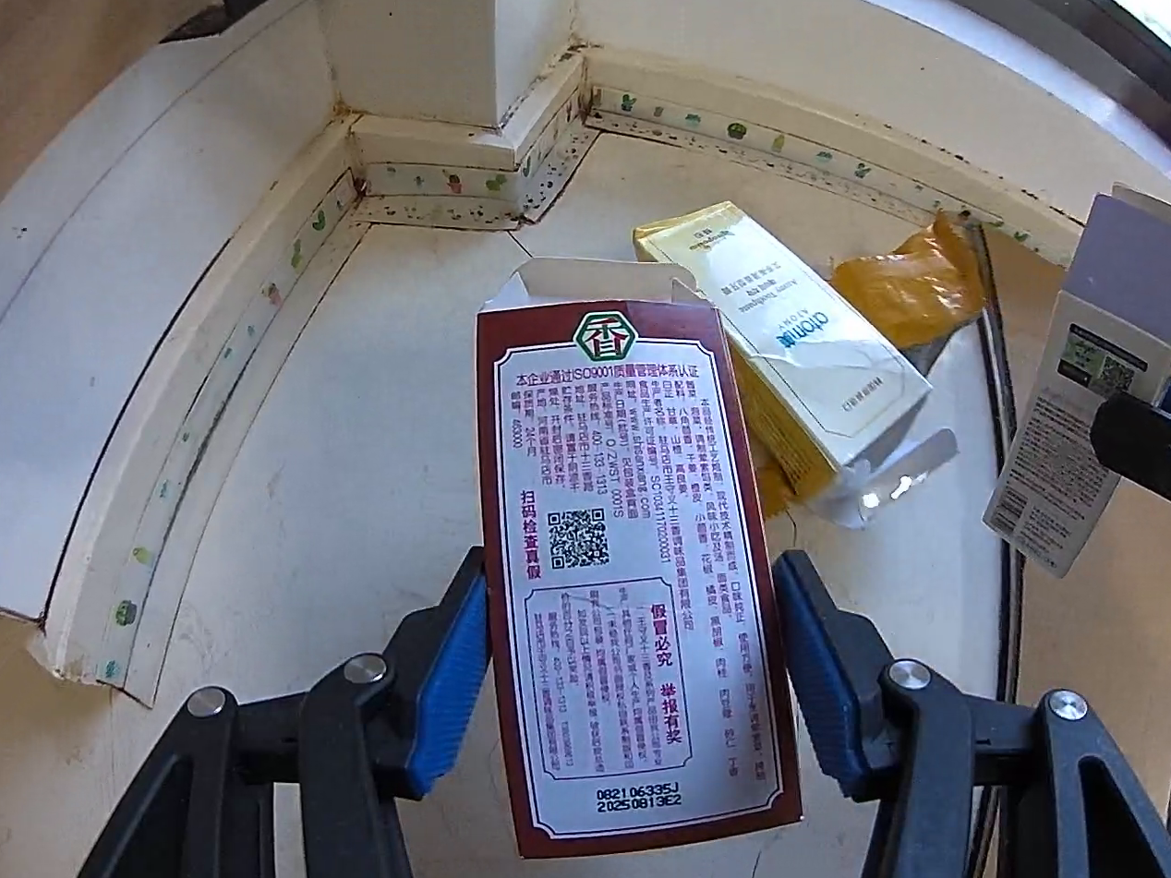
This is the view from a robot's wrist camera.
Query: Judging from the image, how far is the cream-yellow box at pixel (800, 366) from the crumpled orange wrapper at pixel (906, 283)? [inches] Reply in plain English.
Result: Looks like 2.9 inches.
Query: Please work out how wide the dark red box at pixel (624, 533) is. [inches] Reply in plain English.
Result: Maybe 2.2 inches.
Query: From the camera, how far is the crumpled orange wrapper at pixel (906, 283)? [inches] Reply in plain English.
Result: It's about 8.3 inches away.
